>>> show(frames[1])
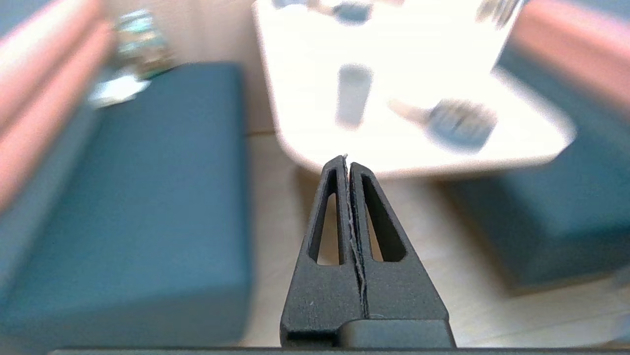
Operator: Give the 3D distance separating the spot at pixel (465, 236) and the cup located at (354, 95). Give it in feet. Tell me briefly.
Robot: approx 4 feet
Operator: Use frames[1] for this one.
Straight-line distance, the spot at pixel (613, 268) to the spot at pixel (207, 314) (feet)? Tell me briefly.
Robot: It's about 5 feet.
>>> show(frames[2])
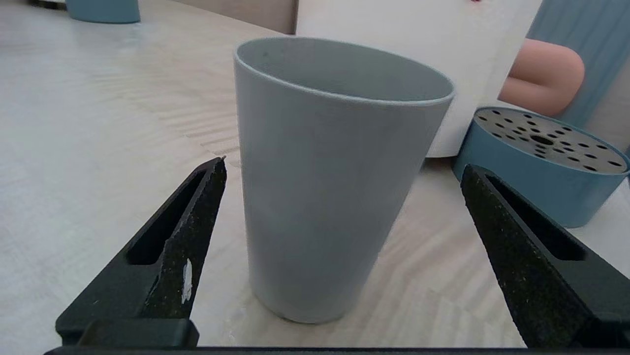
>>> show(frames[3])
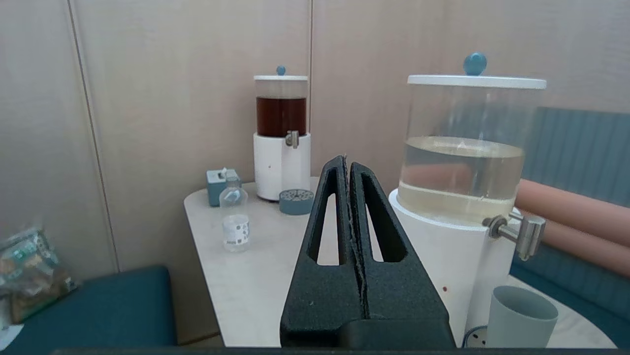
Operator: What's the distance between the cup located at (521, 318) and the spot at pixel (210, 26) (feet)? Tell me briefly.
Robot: Somewhere around 4 feet.
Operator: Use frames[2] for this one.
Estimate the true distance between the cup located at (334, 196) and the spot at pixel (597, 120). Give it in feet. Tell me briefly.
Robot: Estimated: 4 feet.
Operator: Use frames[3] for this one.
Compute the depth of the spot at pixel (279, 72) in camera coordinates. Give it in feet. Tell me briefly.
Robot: Close to 4 feet.
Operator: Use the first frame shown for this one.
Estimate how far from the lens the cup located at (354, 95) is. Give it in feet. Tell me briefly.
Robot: Somewhere near 2 feet.
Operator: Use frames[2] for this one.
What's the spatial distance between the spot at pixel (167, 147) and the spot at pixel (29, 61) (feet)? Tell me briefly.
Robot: Straight line: 1 foot.
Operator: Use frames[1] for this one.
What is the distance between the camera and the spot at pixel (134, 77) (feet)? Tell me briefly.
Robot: Looks like 4 feet.
